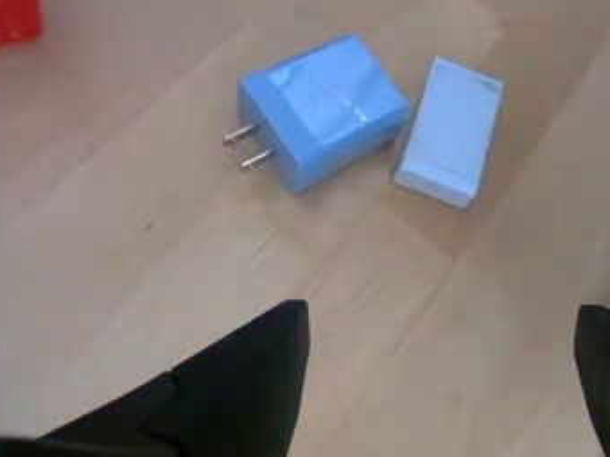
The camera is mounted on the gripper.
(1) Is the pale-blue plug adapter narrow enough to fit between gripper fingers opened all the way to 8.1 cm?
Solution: Yes
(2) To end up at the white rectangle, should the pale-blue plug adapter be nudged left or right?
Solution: Right
